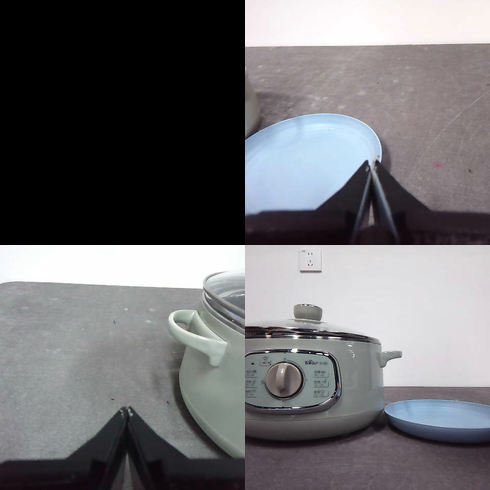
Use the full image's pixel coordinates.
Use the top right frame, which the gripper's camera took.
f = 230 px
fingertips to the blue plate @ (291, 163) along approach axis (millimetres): 155
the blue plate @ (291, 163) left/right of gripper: left
